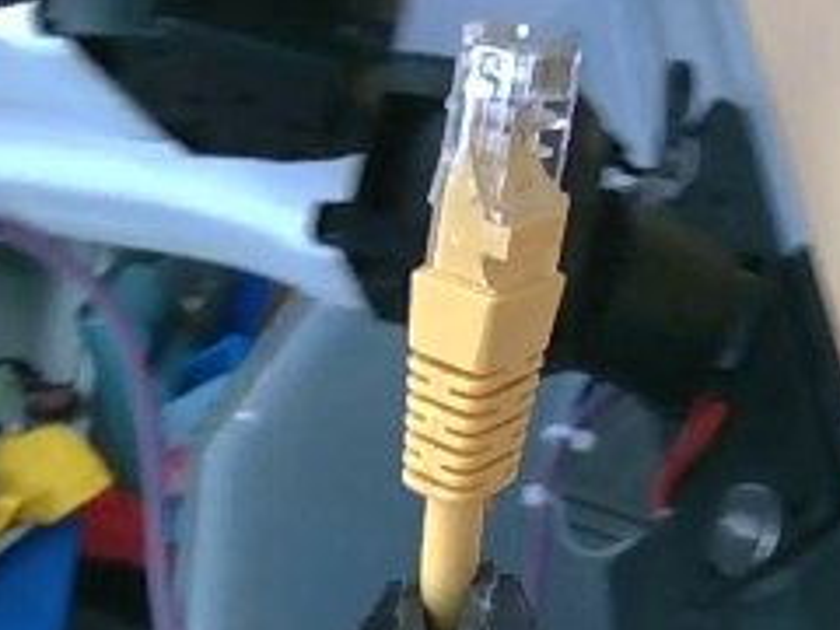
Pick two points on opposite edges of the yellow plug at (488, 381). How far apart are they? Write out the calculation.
True size ≈ 1.2 cm
Opposite edges: (411, 366), (538, 391)
Size in pixels = √((538 - 411)² + (391 - 366)²) = 129 px
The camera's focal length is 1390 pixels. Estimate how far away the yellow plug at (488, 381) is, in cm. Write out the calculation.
Distance = focal length · true size / size in pixels = 1390 · 1.2 / 129 = 12.9 cm
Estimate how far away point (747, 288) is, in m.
0.458
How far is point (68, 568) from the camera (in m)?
2.058
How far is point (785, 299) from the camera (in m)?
0.460
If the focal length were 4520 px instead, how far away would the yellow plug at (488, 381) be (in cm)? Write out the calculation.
Distance = focal length · true size / size in pixels = 4520 · 1.2 / 129 = 42.0 cm
